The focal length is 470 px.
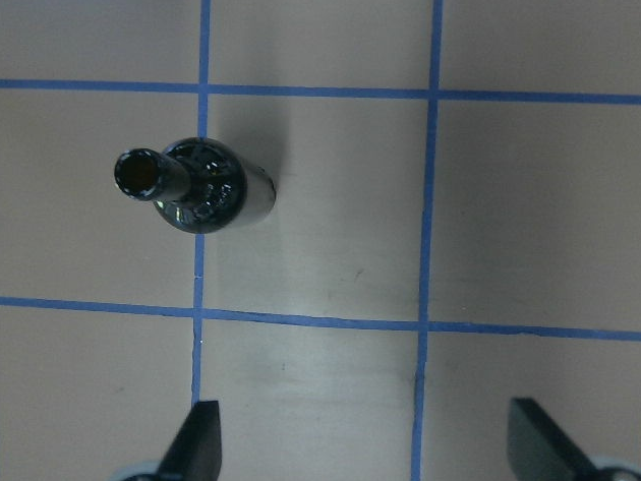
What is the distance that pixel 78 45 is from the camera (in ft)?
1.65

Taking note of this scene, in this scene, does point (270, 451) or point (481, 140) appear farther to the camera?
point (270, 451)

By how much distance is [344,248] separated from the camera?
49.6cm

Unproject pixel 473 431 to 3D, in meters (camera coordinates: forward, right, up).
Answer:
(0.499, 0.163, -0.204)

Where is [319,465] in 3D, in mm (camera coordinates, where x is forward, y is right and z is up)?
(512, -1, -245)

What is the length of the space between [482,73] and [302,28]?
190 mm

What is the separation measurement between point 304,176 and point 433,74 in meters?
0.17

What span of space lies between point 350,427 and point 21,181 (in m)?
0.45

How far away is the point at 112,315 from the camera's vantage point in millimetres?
518

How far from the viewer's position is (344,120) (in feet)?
1.60

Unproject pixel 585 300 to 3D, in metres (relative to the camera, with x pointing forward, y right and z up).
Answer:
(0.483, 0.274, -0.062)

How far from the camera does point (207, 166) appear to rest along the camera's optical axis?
330 mm

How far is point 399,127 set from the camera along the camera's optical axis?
485mm

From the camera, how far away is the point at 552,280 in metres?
0.48

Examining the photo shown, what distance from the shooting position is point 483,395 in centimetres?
49.6

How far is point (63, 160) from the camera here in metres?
0.51

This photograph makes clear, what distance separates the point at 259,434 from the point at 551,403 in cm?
31.3

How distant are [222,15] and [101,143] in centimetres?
18.7

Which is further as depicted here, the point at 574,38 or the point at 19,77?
the point at 19,77

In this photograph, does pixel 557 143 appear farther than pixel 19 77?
No

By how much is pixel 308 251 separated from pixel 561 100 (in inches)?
11.81
